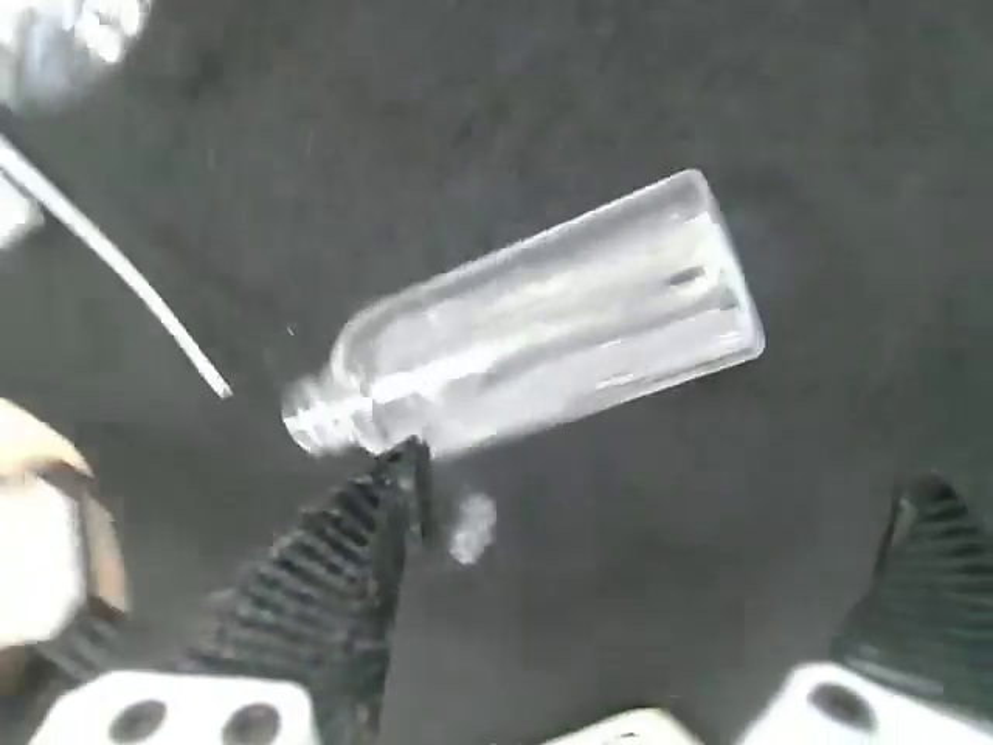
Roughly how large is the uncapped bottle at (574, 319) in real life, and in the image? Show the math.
Actual size ≈ 13.3 cm
Endpoints: (287, 427), (737, 258)
Apparent size = √((737 − 287)² + (427 − 258)²) = 481 px
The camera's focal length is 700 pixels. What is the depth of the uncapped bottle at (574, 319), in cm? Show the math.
Distance = focal length × actual size ÷ apparent size = 700 × 13.3 ÷ 481 = 19.4 cm
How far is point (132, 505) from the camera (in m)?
0.225
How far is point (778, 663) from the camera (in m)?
0.234
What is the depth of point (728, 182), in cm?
16.6
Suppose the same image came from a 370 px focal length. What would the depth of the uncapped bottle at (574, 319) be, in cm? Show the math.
Distance = focal length × actual size ÷ apparent size = 370 × 13.3 ÷ 481 = 10.2 cm
